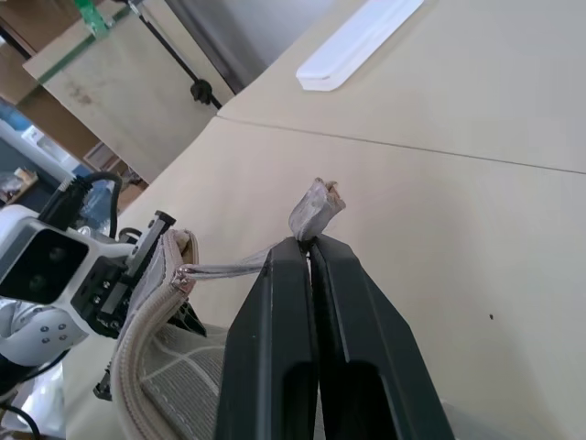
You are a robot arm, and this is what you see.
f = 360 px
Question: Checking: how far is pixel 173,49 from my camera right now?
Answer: 1123 millimeters

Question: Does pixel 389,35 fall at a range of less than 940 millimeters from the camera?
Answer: Yes

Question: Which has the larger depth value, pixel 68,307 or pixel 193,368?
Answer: Pixel 68,307

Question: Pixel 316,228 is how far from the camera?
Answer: 95 millimeters

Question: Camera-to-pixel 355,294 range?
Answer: 69 millimeters

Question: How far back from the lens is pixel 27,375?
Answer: 328 millimeters

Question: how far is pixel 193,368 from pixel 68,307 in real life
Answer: 168 millimeters

